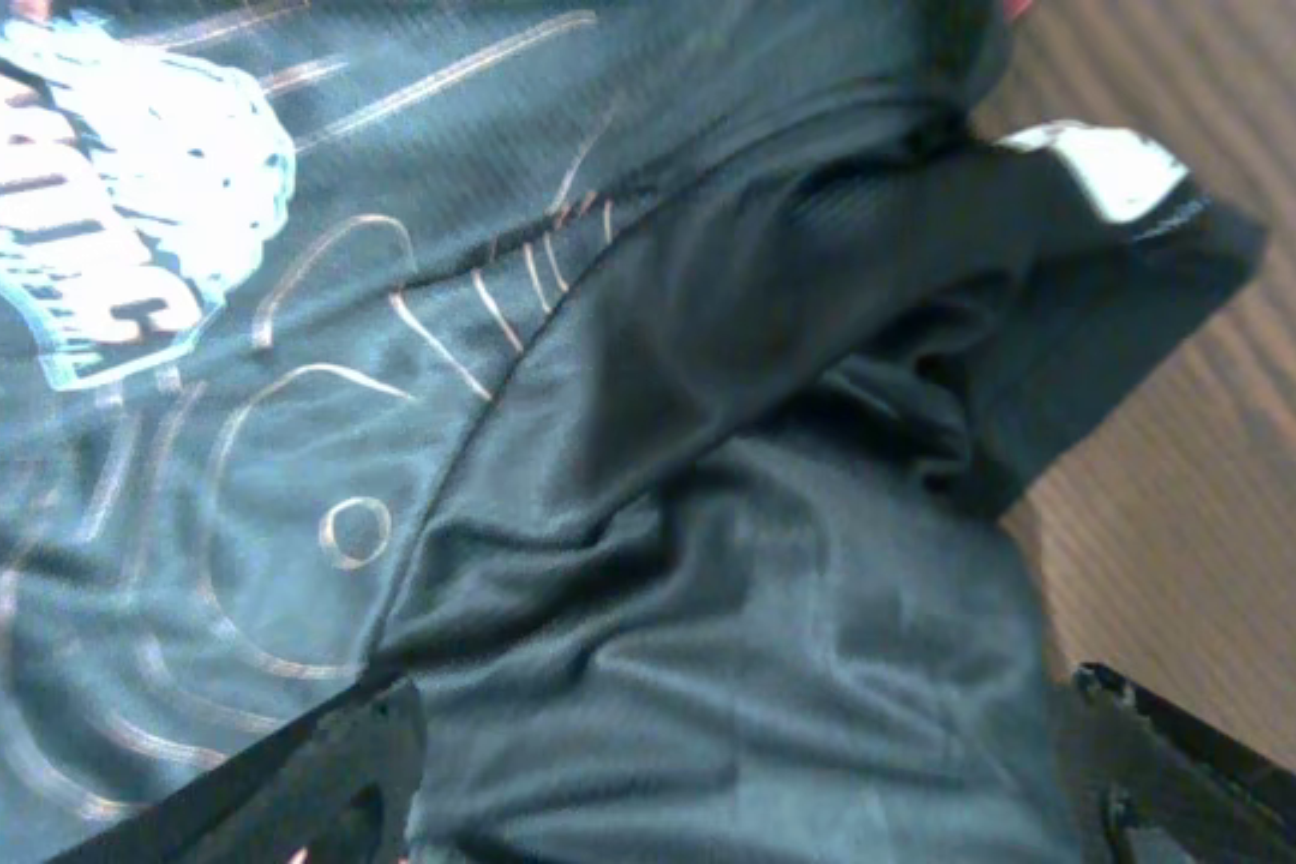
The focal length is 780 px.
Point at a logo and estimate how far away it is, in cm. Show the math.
Pixel: (128, 142)
Edges: (130, 46), (130, 373)
Apparent span = 373 - 46 = 327 px
Real span ~ 5.8 cm
Distance = focal length * real span / apparent span = 780 * 5.8 / 327 = 13.8 cm
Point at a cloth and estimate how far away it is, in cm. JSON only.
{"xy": [546, 334], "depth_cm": 14.4}
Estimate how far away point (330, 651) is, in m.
0.156
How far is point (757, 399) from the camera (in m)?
0.139
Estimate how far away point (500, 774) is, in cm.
16.3
